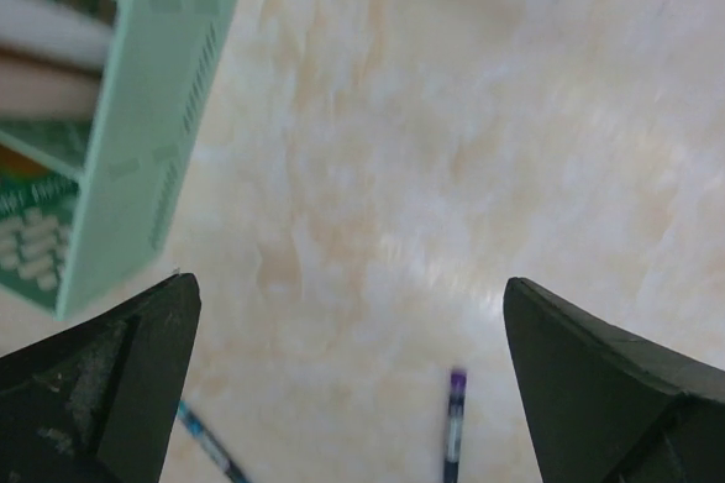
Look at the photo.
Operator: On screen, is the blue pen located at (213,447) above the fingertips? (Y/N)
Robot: N
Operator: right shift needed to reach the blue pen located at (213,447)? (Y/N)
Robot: N
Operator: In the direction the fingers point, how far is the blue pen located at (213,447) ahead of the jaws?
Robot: approximately 4.4 cm
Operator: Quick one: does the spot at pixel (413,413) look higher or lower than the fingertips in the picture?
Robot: lower
